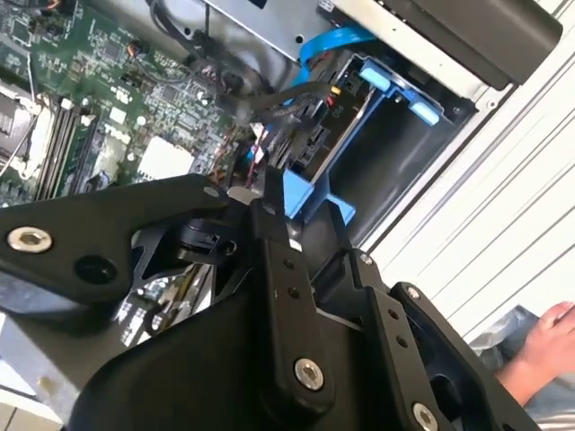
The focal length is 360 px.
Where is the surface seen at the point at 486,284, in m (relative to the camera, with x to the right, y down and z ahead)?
(0.243, 0.085, 0.428)

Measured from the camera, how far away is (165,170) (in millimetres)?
356

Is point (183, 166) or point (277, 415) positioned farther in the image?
point (183, 166)

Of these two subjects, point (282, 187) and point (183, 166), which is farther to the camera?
point (183, 166)

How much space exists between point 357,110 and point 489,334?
2.044 feet

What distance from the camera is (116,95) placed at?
0.329m

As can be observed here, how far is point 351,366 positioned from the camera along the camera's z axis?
8.1 centimetres

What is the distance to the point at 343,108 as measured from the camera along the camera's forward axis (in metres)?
0.193

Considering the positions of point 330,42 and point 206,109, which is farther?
point 206,109

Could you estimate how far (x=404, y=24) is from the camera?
15.9 cm

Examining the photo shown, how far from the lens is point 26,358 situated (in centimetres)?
6.3

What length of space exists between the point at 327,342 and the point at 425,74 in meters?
0.149

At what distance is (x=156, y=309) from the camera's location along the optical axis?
42.1 cm

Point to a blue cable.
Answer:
(333, 40)

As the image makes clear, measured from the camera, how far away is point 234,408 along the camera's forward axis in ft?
0.202

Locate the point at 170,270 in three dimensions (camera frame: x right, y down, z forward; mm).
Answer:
(-33, 16, 102)

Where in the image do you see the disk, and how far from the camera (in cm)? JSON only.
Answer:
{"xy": [309, 191], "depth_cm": 21.4}

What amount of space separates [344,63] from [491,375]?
0.152m

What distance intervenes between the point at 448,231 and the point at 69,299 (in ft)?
1.319
